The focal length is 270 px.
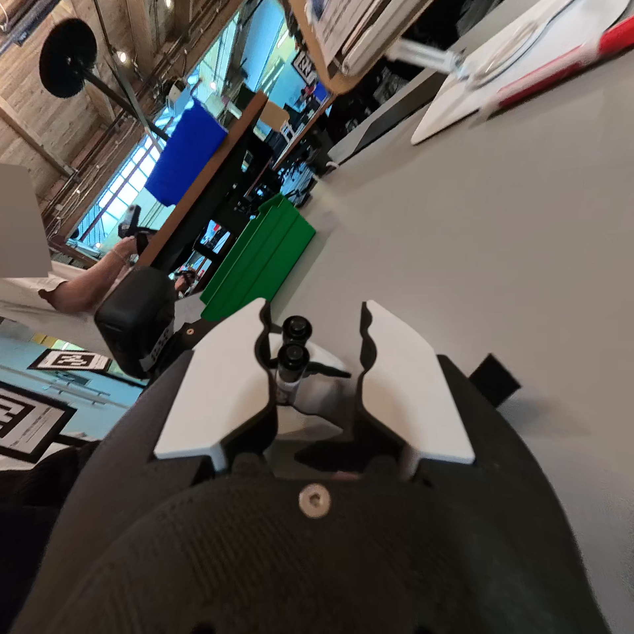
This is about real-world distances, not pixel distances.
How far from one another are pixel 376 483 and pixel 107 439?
0.06 metres

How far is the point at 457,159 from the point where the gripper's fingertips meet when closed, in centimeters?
27.9

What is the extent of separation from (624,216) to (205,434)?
9.05 inches

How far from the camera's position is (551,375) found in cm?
13.5

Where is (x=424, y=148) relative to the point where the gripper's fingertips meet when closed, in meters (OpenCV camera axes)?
(0.152, -0.232, 0.231)

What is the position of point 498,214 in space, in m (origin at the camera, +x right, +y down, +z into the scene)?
(0.147, -0.083, 0.215)

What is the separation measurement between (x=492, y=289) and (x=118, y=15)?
6325 millimetres

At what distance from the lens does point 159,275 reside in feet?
0.52

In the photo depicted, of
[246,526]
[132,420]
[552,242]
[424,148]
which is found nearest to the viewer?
[246,526]

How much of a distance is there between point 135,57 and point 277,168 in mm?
4187

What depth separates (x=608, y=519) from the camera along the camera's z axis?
3.94 inches

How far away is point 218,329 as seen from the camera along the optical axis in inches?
4.08

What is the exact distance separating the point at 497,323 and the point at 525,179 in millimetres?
131

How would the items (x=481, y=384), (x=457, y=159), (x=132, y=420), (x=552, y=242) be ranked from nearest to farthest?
(x=132, y=420) < (x=481, y=384) < (x=552, y=242) < (x=457, y=159)

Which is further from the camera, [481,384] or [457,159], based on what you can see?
[457,159]

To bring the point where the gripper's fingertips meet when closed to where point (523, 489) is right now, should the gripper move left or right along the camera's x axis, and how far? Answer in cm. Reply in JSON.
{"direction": "right", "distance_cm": 4.4}

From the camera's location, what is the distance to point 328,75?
368mm

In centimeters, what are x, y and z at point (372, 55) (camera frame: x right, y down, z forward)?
(6.6, -31.1, 31.7)

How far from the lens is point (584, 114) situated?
0.20 metres

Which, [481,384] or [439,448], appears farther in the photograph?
[481,384]

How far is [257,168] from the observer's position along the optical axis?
1026 mm

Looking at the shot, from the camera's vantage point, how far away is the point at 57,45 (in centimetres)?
132.5

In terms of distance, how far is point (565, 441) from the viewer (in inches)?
4.70

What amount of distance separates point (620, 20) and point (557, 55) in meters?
0.04

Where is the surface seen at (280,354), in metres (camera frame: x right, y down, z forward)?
(-0.021, 0.021, 0.152)

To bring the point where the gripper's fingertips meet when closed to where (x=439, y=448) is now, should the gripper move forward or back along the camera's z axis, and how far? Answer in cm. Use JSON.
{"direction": "back", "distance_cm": 8.2}
